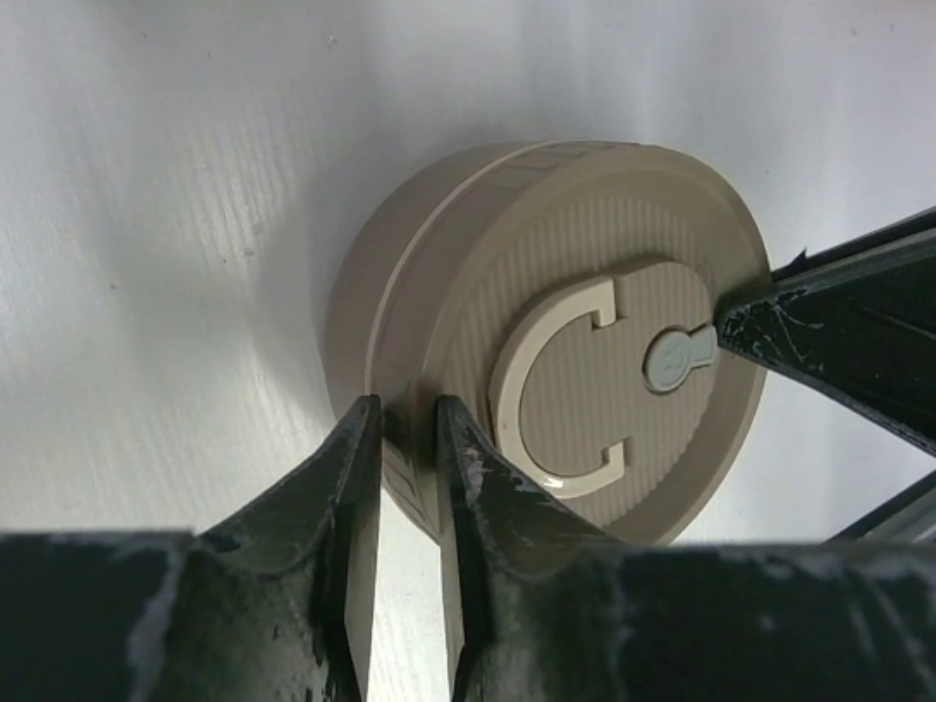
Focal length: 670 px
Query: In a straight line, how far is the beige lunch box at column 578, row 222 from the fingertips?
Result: 0.057m
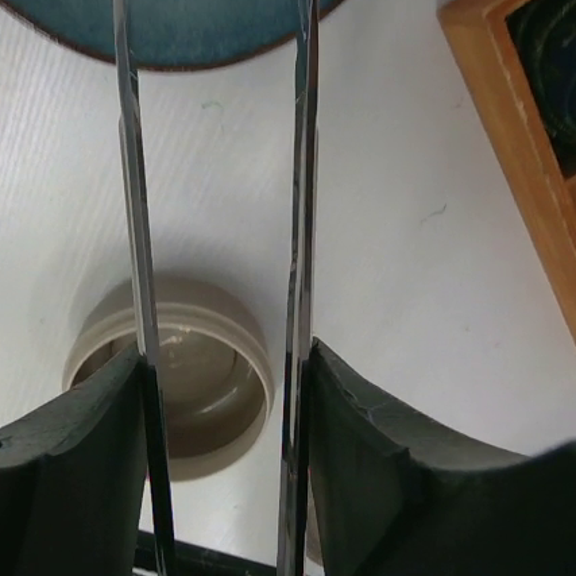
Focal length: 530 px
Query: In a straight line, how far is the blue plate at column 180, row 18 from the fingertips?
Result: 0.153m
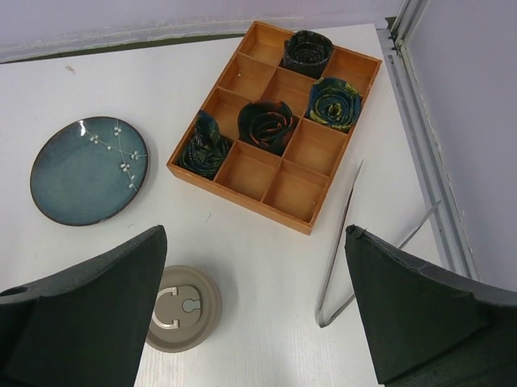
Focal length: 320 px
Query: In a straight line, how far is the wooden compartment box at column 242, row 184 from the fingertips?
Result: 0.400m
